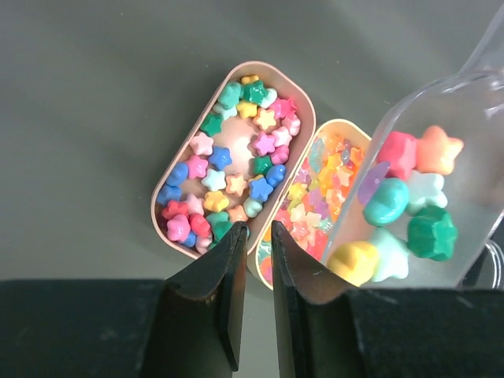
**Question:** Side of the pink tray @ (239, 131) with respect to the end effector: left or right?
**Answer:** Left

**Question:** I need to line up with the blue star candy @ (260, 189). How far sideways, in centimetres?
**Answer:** Right by 0.2 centimeters

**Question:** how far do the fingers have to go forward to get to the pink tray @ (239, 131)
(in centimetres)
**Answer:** 16.7 centimeters

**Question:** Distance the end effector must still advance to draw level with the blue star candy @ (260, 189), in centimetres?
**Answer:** 10.9 centimeters

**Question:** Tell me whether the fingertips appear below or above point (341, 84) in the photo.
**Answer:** Below

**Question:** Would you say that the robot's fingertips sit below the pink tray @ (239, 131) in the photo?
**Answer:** Yes

